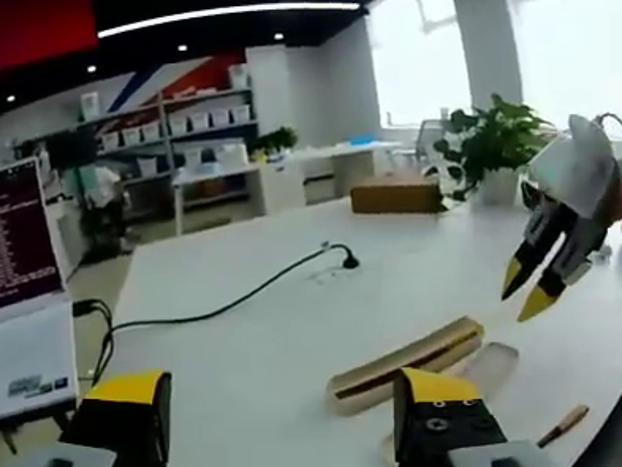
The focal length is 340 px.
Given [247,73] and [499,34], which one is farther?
[247,73]

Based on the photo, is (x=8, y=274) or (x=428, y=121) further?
(x=428, y=121)

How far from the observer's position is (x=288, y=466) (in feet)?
0.960

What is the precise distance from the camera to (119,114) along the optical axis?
498.9 centimetres

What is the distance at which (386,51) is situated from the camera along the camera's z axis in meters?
4.127

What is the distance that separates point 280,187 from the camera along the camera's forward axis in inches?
126.60

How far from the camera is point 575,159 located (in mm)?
202

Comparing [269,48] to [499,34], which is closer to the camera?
[499,34]

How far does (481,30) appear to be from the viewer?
8.176 feet

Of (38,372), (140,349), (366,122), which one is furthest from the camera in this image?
(366,122)

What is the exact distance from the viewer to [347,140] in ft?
18.976

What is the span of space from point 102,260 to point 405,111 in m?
4.415

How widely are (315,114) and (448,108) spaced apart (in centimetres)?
312.1

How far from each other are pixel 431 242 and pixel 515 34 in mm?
2714

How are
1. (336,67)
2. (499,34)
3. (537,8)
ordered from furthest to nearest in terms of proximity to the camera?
(336,67) > (499,34) > (537,8)

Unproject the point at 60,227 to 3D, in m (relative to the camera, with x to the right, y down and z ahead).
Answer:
(-2.973, -0.048, 3.196)

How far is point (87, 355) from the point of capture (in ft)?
5.814

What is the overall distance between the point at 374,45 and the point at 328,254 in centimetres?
458.4

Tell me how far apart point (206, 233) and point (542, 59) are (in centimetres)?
290.4

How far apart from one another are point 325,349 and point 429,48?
3992mm

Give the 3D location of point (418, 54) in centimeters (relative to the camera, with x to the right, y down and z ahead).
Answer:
(136.2, -219.5, 358.7)

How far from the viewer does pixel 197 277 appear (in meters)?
0.797

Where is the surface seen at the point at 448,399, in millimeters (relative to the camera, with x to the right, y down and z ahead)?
(43, 51, 89)
